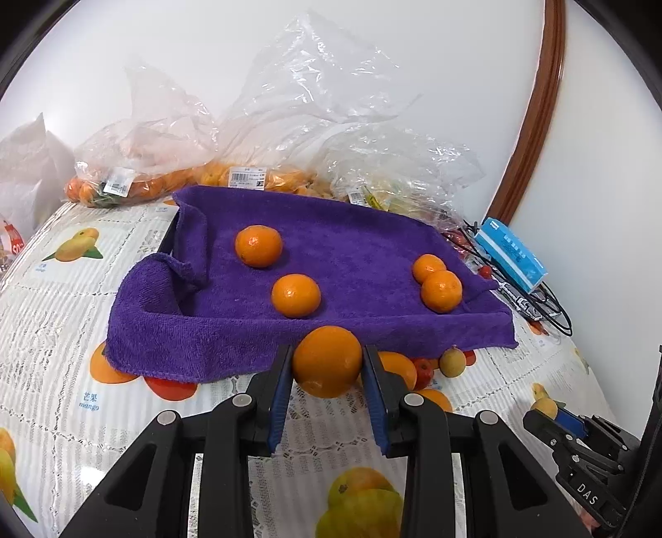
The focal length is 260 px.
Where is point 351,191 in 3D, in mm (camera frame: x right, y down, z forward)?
(35, -138, 347)

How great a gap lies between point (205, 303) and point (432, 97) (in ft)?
1.827

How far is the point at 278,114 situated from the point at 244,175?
13.6cm

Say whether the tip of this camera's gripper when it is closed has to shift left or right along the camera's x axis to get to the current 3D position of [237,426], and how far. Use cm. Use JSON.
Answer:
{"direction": "left", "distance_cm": 2.7}

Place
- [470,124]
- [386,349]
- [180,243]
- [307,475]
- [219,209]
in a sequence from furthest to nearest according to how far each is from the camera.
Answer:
[470,124] > [219,209] > [180,243] > [386,349] > [307,475]

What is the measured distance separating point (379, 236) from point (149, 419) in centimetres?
32.9

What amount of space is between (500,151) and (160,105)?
2.421 ft

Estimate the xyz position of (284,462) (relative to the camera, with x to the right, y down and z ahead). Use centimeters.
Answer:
(-2.3, 9.3, 11.1)

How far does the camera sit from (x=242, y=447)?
62mm

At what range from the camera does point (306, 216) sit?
305mm

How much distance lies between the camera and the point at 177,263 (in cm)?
15.2

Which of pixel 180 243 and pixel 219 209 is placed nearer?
pixel 180 243

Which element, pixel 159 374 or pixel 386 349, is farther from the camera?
pixel 386 349

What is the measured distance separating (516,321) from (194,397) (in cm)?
39.3

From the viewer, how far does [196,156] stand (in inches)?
8.64

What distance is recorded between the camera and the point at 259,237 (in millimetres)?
206

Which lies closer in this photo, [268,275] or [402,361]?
[402,361]

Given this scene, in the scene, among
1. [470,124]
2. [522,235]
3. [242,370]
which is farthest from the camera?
[522,235]

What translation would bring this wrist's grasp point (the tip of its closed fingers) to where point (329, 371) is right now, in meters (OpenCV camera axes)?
(0.001, 0.000, -0.029)

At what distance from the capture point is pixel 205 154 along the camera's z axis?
219mm

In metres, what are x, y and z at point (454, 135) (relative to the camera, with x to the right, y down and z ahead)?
(0.294, -0.351, 0.453)

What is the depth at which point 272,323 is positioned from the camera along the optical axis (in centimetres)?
13.6

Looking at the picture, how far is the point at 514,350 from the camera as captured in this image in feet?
0.797

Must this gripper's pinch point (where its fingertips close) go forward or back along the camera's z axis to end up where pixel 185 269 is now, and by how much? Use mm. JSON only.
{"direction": "forward", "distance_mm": 28}

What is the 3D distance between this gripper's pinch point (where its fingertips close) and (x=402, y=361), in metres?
0.055

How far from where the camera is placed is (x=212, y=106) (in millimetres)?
325

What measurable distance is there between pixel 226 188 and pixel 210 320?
200mm
